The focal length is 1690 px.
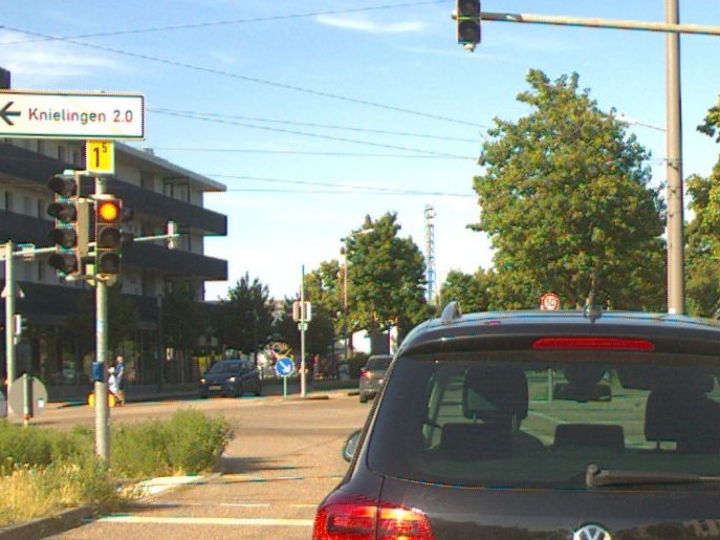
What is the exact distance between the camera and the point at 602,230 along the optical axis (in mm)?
66210

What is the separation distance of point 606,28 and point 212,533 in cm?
796

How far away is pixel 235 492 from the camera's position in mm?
19410

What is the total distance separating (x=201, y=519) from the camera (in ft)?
52.9

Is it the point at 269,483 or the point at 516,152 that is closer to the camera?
the point at 269,483

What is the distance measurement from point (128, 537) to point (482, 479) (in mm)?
10384

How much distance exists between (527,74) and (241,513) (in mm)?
53902

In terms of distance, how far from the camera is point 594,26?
19616mm

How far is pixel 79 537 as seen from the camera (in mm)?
14501

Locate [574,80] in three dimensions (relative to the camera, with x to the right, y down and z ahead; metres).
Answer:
(8.68, -7.39, 68.72)

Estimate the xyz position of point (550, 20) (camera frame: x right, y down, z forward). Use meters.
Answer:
(2.20, -2.76, 19.64)

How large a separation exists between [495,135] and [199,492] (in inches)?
1998

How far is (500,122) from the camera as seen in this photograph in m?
69.2

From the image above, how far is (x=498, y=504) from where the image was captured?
15.0 ft

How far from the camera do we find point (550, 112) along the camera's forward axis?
6614 centimetres

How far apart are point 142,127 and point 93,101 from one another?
59 centimetres

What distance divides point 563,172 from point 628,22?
1867 inches

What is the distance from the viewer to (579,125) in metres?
67.4

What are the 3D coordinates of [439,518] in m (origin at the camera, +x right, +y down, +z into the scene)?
(0.22, 0.65, 4.68)
